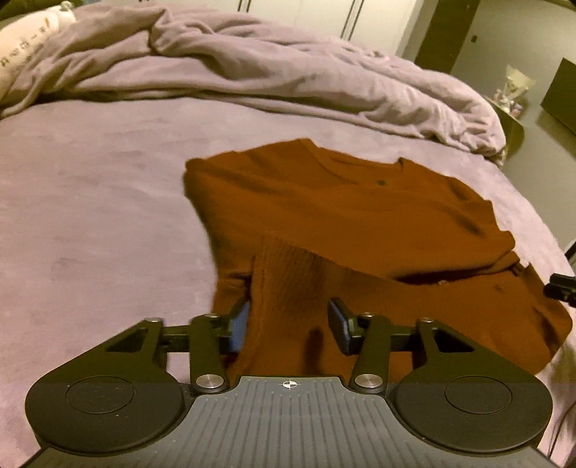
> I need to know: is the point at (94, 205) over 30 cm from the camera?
no
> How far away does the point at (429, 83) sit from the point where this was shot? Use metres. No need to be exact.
about 0.61 m
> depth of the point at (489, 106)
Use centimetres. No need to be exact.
about 64 cm
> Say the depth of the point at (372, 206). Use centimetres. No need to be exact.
about 30 cm
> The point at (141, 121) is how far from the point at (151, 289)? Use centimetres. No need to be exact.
about 30 cm
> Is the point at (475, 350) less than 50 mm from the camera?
no
